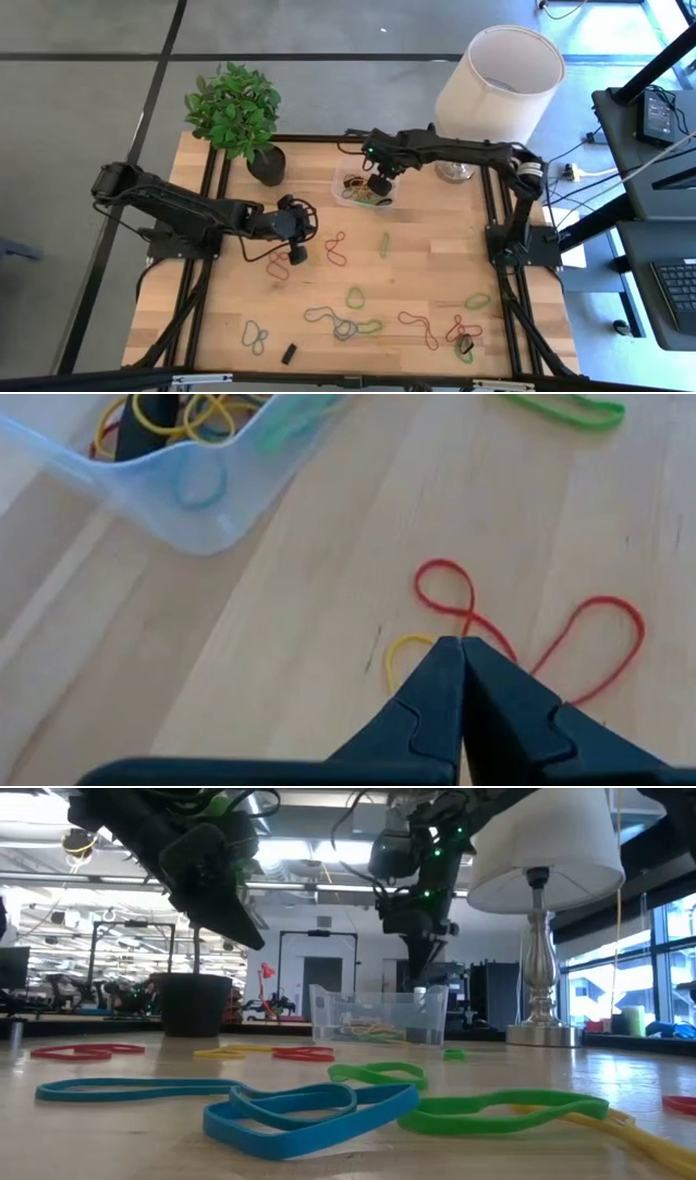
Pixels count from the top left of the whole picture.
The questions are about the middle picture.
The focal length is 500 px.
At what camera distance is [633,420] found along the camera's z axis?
0.260 m

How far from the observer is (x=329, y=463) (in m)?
0.271

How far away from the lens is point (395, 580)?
0.772 ft

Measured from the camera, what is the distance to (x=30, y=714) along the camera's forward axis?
22.9 cm

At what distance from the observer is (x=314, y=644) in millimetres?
227

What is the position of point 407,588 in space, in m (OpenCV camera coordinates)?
(0.029, -0.001, 0.233)

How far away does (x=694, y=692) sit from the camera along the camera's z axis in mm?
196

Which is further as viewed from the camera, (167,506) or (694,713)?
(167,506)

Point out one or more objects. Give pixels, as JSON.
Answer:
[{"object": "red band", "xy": [577, 638]}]

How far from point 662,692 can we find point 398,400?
20.5 cm

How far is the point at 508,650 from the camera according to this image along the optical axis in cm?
21.3

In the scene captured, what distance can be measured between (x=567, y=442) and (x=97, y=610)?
255mm

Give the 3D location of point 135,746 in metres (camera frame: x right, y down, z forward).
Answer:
(-0.088, 0.065, 0.217)

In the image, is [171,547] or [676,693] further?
[171,547]

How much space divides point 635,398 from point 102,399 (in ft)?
1.045

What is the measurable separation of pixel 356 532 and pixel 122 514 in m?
0.125

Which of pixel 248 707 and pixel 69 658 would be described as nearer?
pixel 248 707

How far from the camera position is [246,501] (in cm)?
26.3
